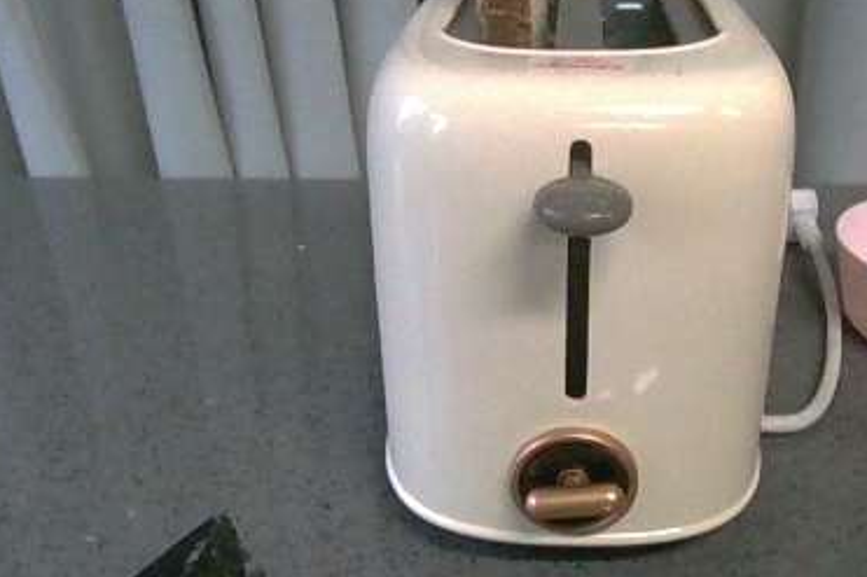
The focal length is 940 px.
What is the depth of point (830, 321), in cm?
44.4
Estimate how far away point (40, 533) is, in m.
0.33
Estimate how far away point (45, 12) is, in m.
0.61
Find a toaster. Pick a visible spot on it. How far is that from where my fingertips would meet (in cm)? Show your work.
Where the fingertips would meet: pixel (616, 530), depth ≈ 10.2 cm
Toaster: pixel (578, 197), depth ≈ 23.2 cm
Ahead = object depth - fingertip depth = 23.2 - 10.2 = 13.0 cm
Right of the fingertips ≈ 0.2 cm
Down from the fingertips ≈ -5.5 cm
Distance = sqrt(ahead^2 + right^2 + down^2) = sqrt(13.0^2 + 0.2^2 + (-5.5)^2) = 14.1 cm
